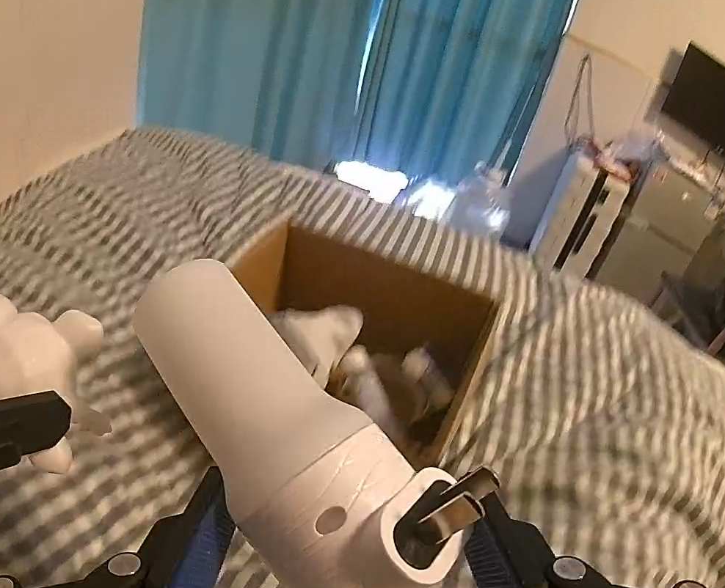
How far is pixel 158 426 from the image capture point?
335mm

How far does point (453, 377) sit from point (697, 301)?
1629mm

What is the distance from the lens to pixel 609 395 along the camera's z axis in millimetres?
419

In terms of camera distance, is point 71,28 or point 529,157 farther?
point 529,157

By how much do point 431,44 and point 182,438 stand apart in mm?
2335

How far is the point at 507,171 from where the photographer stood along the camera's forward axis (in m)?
2.28

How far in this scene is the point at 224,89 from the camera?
4.286 feet

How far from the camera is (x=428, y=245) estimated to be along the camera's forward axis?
0.62 metres

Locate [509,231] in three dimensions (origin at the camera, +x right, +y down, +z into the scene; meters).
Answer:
(0.809, -0.362, 2.409)

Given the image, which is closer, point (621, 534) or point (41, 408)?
point (41, 408)

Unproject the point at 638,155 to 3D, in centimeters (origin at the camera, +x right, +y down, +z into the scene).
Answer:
(125.2, -67.9, 173.8)

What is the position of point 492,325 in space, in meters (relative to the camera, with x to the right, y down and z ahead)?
(0.107, 0.024, 0.362)

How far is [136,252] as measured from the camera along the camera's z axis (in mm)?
454

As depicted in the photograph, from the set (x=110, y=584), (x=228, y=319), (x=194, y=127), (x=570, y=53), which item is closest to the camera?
(x=110, y=584)

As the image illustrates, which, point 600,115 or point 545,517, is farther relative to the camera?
point 600,115

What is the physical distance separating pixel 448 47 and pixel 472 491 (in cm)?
243.6

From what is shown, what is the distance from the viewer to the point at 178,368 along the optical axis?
10.0 cm

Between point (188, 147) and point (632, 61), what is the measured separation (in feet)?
6.86

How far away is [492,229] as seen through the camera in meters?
1.77

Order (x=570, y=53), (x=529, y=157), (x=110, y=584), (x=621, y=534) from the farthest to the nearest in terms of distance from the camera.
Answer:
(x=529, y=157)
(x=570, y=53)
(x=621, y=534)
(x=110, y=584)

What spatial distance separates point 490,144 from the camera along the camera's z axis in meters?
2.28

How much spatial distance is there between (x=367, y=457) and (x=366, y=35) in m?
2.51

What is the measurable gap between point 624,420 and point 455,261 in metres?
0.31
